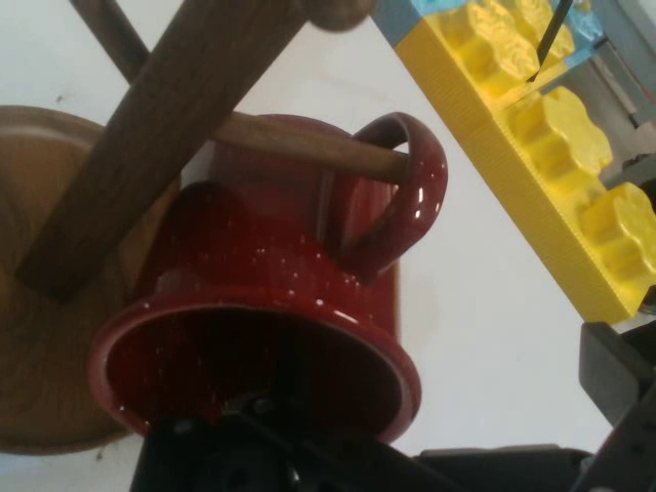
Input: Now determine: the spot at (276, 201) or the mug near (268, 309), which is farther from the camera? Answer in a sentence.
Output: In this photo, of the spot at (276, 201) and the mug near (268, 309), the more distant one is the spot at (276, 201).
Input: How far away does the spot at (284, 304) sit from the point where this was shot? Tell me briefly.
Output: The spot at (284, 304) sits 6.0 in from the camera.
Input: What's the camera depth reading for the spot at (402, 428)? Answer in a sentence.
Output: Looking through the camera, the spot at (402, 428) is about 7.4 in away.
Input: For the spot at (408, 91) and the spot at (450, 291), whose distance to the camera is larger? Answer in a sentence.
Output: Between the spot at (408, 91) and the spot at (450, 291), the object deeper in the scene is the spot at (408, 91).
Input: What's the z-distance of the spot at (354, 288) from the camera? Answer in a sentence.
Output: Along the camera's viewing axis, the spot at (354, 288) is 6.6 in out.
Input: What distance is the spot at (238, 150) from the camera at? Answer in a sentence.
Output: Looking through the camera, the spot at (238, 150) is about 8.2 in away.
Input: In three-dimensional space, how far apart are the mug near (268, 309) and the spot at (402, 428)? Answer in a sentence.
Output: The spot at (402, 428) lies at a distance from the mug near (268, 309) of about 2.6 in.
